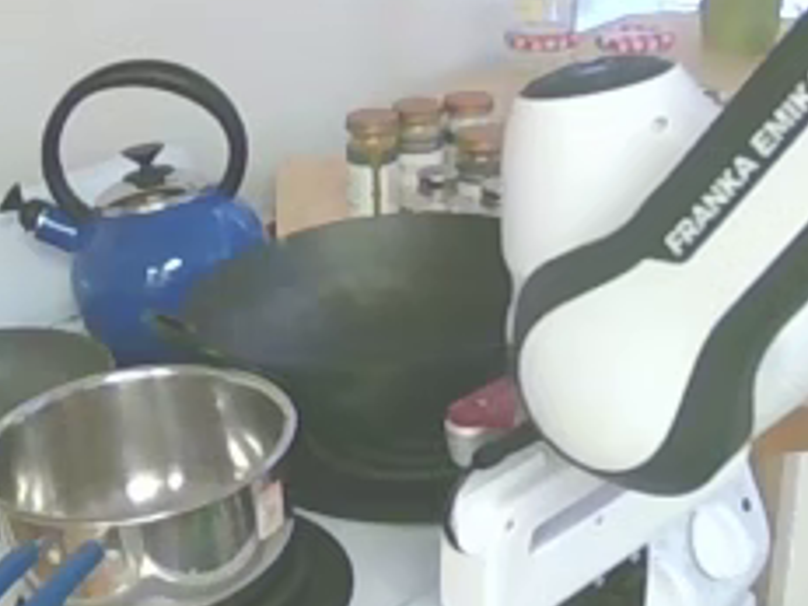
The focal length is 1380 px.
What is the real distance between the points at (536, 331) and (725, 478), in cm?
27.1
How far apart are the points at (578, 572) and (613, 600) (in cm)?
5.2
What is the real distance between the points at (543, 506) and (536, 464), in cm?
2.0
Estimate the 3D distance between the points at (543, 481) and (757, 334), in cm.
19.7
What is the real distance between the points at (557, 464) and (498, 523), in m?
0.043
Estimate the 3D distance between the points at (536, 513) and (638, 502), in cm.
7.7
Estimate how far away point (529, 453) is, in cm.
64.9
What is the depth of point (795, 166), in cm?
43.3
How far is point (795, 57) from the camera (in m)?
0.426
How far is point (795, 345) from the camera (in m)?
0.505
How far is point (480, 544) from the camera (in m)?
0.631
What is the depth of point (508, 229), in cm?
63.2
